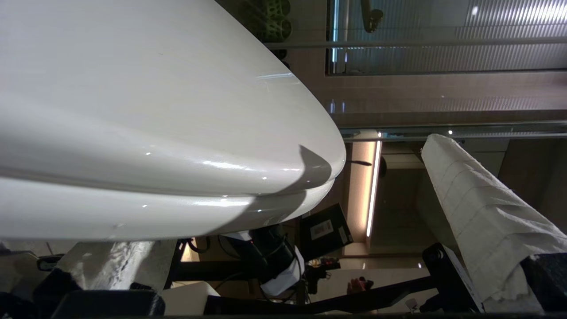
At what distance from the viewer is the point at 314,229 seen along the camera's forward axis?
3.703 ft
